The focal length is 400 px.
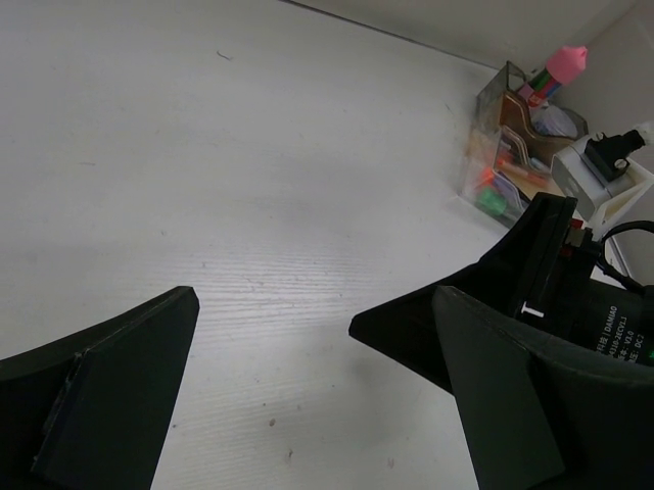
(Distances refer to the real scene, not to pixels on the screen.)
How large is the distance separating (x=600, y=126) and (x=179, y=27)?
698mm

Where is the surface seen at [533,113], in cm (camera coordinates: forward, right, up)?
(57.3, 29.5, 19.8)

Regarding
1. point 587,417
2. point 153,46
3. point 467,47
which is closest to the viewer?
point 587,417

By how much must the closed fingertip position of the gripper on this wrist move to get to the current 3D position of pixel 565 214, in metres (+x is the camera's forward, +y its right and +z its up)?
(0.022, 0.108, 0.032)

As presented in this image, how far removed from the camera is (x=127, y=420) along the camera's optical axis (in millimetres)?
100

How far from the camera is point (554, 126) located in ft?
1.884

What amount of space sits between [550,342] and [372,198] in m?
0.356

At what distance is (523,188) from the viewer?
54.1 centimetres

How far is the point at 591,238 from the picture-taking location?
0.195 meters

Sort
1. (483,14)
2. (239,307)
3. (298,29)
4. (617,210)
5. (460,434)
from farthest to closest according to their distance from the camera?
(483,14), (298,29), (460,434), (239,307), (617,210)

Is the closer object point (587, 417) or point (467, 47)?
point (587, 417)

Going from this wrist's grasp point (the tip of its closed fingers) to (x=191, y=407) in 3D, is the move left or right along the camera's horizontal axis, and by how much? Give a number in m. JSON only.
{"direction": "left", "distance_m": 0.093}

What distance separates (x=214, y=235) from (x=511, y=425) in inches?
11.59

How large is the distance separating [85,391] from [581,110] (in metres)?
0.873

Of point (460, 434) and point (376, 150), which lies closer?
point (460, 434)

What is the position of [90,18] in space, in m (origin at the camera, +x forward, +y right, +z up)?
(0.373, -0.226, 0.219)

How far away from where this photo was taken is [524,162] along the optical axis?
520mm

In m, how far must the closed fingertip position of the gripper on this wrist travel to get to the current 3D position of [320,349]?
0.205

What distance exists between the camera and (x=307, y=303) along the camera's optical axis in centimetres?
35.4

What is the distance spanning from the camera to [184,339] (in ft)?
0.456

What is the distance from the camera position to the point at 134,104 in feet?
1.176

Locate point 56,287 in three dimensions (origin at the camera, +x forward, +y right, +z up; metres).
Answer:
(0.277, -0.192, -0.026)

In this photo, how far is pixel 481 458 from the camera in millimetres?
107

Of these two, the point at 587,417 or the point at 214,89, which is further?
the point at 214,89

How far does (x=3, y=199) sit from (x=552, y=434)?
1.163 ft

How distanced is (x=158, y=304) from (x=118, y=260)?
21.1cm

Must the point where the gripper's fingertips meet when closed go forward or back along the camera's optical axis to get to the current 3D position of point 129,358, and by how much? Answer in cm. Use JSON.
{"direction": "back", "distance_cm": 4.8}
